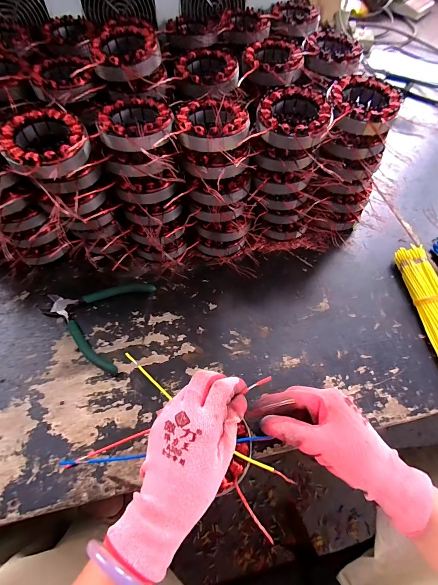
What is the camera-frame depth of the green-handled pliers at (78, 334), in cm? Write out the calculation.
Edge pixels: (44, 313), (155, 288)
True size across the view ≈ 15.5 cm
Size in the image = √((155 - 44)² + (313 - 288)²) = 114 px
Focal length ≈ 300 px
Distance from the camera = focal length · true size / size in the image = 300 · 15.5 / 114 = 40.8 cm
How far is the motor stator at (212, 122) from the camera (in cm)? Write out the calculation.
Edge pixels: (175, 124), (250, 124)
True size across the view ≈ 8.9 cm
Size in the image = 250 - 175 = 75 px
Distance from the camera = focal length · true size / size in the image = 300 · 8.9 / 75 = 35.6 cm
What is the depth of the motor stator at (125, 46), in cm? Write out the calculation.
Edge pixels: (90, 50), (160, 50)
True size across the view ≈ 9.1 cm
Size in the image = 160 - 90 = 70 px
Distance from the camera = focal length · true size / size in the image = 300 · 9.1 / 70 = 39.0 cm
